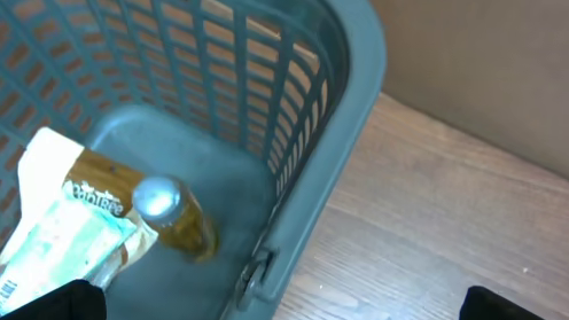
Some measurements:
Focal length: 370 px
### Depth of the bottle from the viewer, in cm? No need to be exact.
~25 cm

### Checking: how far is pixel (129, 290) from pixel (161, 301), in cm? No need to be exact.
~3 cm

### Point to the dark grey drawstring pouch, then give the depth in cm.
I can't find the dark grey drawstring pouch in this picture.

